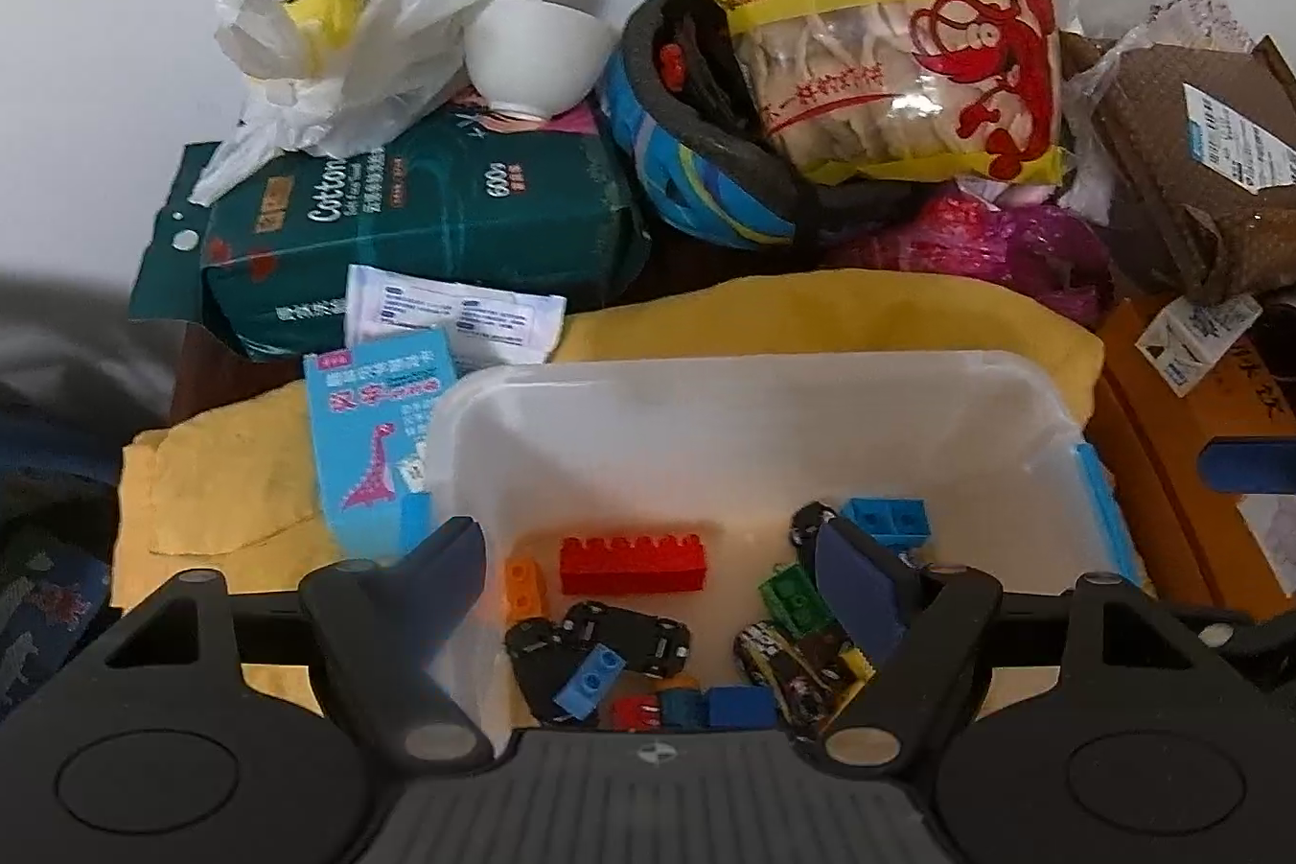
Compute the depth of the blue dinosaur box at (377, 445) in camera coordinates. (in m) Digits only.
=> 0.334
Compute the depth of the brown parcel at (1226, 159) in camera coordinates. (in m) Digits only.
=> 0.359
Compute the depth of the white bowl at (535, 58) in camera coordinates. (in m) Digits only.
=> 0.403
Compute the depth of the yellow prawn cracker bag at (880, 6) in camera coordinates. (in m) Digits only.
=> 0.394
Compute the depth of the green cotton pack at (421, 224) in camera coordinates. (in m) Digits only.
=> 0.391
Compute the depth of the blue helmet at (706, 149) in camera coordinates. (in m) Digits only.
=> 0.401
